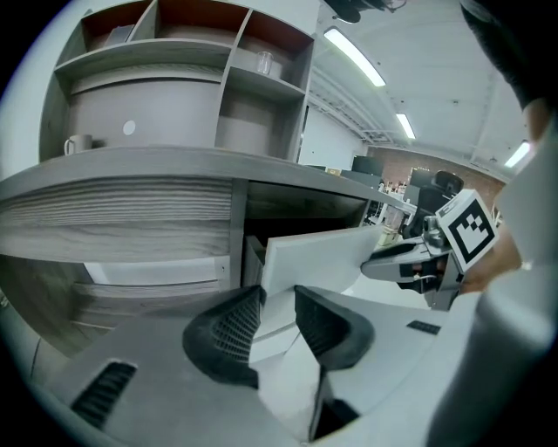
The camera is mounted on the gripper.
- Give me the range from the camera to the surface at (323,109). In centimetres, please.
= 274.9
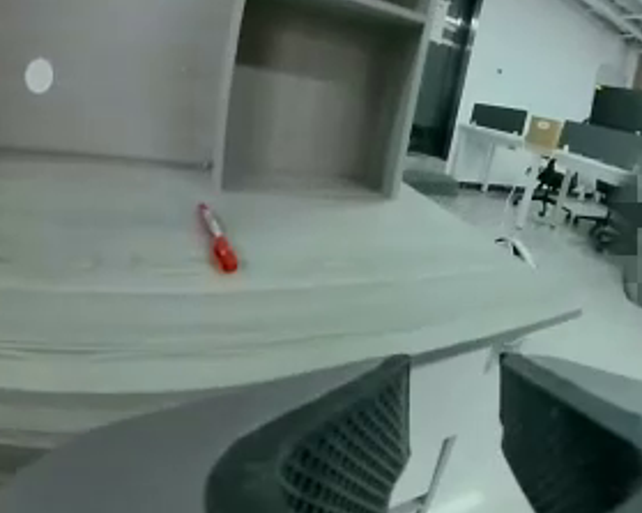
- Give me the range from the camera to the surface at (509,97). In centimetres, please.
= 316.1
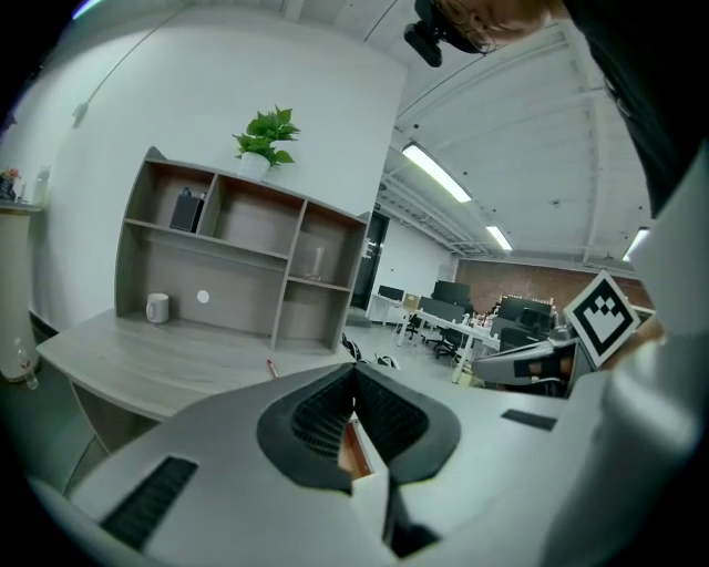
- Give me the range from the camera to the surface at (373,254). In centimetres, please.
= 382.4
